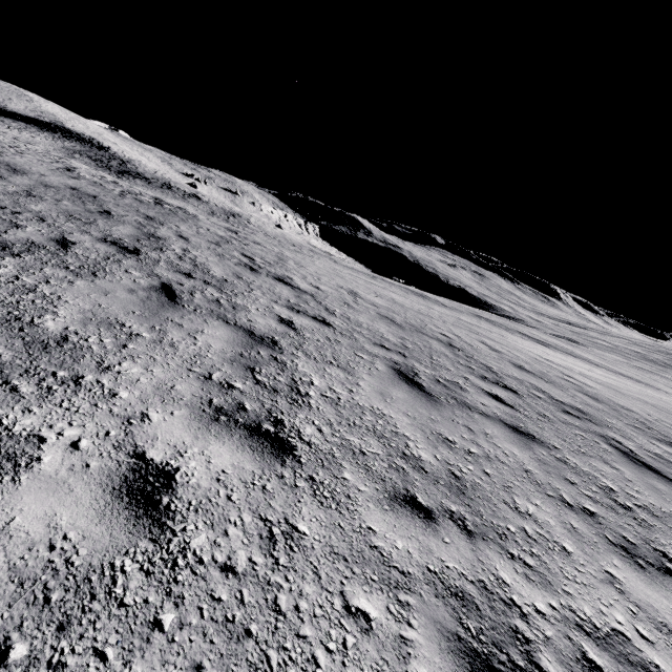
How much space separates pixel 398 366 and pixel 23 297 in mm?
5174

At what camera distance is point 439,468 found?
136 inches

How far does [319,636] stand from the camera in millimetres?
1664

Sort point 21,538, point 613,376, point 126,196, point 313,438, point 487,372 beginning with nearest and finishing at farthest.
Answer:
point 21,538, point 313,438, point 487,372, point 126,196, point 613,376

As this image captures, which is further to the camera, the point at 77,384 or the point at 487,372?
the point at 487,372

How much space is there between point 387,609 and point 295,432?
5.21 feet

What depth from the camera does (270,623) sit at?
5.40 ft

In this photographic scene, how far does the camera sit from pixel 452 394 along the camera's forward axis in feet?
18.3

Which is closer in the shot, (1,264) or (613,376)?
(1,264)

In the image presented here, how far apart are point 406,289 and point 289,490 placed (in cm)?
5263

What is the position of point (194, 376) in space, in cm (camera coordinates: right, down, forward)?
(-146, 42, 348)

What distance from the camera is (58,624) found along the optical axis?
4.52ft

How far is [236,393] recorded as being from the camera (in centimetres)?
346

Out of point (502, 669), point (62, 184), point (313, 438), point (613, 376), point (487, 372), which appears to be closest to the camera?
point (502, 669)

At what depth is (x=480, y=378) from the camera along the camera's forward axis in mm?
7031

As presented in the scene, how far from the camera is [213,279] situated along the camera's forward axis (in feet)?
22.7

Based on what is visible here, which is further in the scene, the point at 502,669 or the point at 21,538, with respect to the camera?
the point at 502,669

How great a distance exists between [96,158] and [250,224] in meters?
36.2

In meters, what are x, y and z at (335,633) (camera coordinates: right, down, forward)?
(0.00, 1.51, 1.70)

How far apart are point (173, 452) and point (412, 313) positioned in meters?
10.4

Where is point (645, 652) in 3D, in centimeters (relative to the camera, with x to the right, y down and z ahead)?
(206, 211, 223)

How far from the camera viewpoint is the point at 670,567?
10.6 feet

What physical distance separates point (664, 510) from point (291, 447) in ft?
16.2
